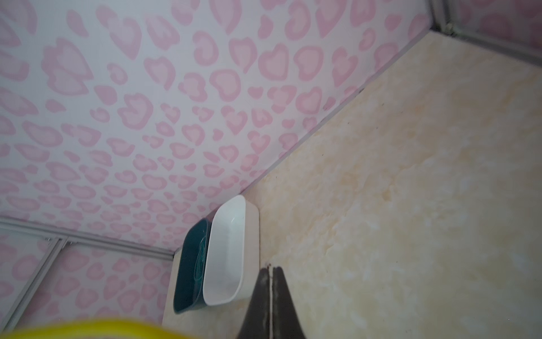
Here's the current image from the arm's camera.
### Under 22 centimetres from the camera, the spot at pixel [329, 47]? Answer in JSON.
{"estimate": false}

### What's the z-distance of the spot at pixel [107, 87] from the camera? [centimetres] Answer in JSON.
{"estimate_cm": 42}

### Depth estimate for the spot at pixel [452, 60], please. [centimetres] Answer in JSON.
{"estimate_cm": 34}

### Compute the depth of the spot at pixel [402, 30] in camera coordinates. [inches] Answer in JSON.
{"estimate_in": 16}

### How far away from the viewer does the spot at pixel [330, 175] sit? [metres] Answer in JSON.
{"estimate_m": 0.43}

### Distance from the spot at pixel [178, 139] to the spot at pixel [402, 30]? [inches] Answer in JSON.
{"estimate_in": 23}

